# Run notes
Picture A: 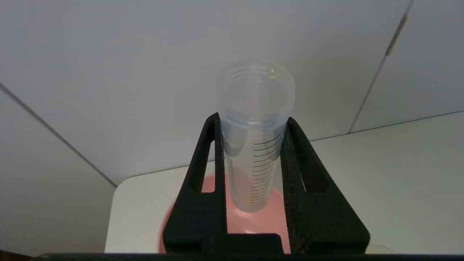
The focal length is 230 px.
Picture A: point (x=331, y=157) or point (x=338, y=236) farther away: point (x=331, y=157)
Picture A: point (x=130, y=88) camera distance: 24.6 centimeters
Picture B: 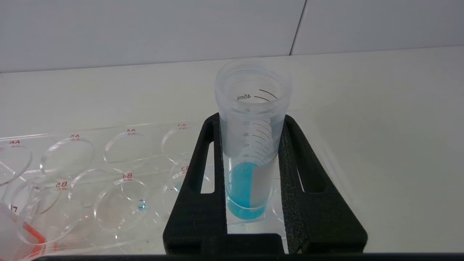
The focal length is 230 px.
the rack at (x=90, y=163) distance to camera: 23.2 centimeters
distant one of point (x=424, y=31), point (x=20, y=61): point (x=424, y=31)
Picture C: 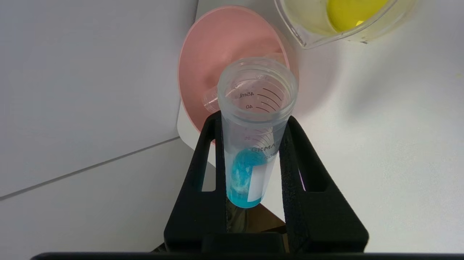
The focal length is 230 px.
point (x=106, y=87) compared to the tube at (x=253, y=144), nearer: the tube at (x=253, y=144)
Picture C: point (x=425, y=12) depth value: 19.7 centimeters
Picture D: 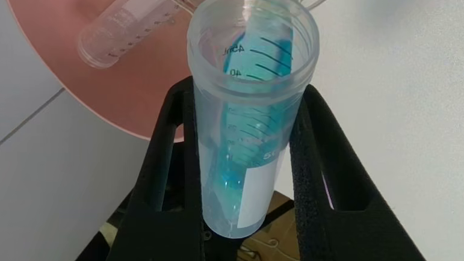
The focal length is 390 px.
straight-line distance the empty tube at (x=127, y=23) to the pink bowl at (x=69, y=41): 6.0 centimeters
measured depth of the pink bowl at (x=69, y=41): 26.0 centimeters
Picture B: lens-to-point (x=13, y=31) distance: 26.9 centimeters
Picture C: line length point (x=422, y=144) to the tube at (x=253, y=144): 20.4 centimeters
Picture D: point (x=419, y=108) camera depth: 23.7 centimeters
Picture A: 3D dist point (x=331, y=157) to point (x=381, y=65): 15.1 centimeters
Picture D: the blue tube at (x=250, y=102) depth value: 9.9 centimeters
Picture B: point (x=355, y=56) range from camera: 38.1 centimeters
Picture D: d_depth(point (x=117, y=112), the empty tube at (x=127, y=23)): 3.6 centimeters
